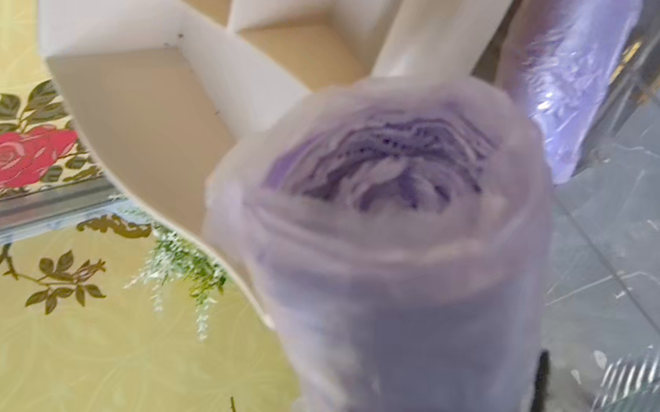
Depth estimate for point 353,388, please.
Point 353,388 sits about 3.0 in away.
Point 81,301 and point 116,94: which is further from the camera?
The more distant is point 81,301.
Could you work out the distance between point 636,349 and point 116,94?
Roughly 14.2 in in a straight line.
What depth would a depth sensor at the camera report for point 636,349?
About 14.3 in from the camera.
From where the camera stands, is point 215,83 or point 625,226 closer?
point 215,83
